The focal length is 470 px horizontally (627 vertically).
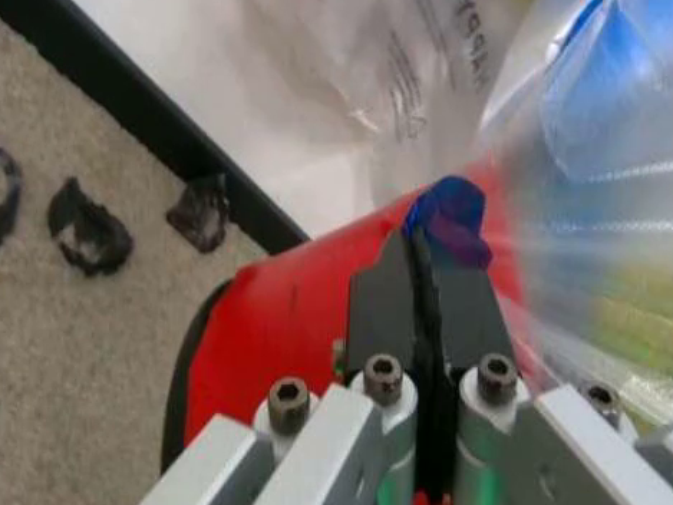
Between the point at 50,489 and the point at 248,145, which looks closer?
the point at 50,489

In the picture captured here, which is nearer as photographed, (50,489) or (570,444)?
(570,444)

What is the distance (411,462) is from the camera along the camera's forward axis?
3.64 inches

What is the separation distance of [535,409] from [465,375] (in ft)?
0.06

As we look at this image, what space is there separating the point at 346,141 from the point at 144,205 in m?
0.20

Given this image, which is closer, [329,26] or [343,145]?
[329,26]

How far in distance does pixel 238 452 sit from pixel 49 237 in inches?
13.88

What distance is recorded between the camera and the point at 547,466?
76 mm

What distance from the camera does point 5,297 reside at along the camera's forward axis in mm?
326

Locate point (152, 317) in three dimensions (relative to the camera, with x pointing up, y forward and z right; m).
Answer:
(-0.043, 0.419, -0.159)

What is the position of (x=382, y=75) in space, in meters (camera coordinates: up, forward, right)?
(0.111, 0.389, 0.039)

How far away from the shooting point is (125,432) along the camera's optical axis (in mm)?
366

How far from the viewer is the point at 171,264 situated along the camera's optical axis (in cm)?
45.3

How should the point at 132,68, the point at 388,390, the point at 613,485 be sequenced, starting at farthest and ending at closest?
the point at 132,68
the point at 388,390
the point at 613,485

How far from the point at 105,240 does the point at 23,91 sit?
0.339ft

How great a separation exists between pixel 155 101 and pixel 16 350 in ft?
0.64

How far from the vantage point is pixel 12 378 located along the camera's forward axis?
315 millimetres

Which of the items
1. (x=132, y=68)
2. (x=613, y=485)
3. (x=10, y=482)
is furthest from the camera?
(x=132, y=68)

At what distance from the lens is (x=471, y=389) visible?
92 millimetres

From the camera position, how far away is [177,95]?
44.0 centimetres

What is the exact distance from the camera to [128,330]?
1.294 feet

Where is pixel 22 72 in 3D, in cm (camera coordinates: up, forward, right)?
(10.6, 38.3, -24.6)

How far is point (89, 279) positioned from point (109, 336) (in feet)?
0.12
